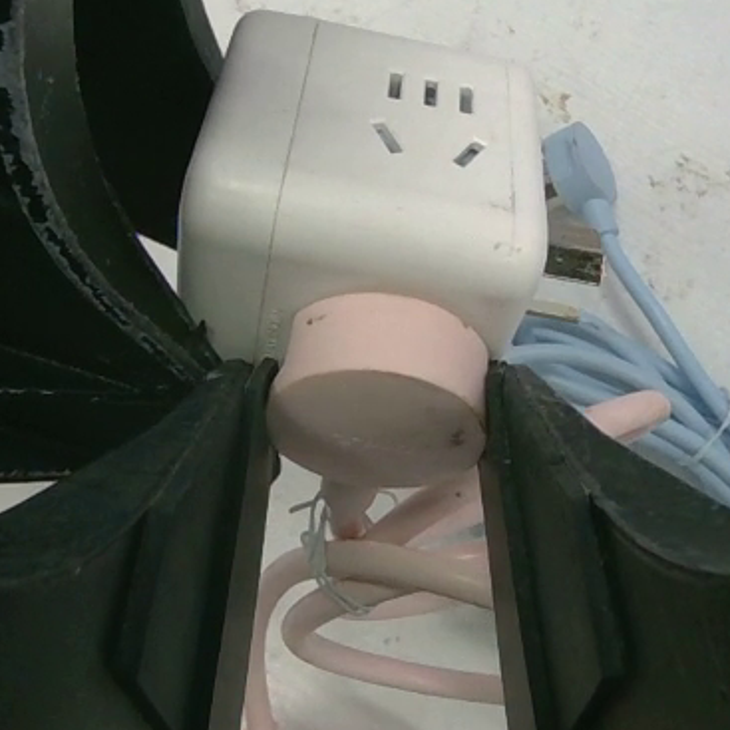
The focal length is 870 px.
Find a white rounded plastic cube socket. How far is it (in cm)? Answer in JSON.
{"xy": [361, 189], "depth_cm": 13.1}
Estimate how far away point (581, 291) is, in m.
0.357
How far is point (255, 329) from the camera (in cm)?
14.2
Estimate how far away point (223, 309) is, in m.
0.140
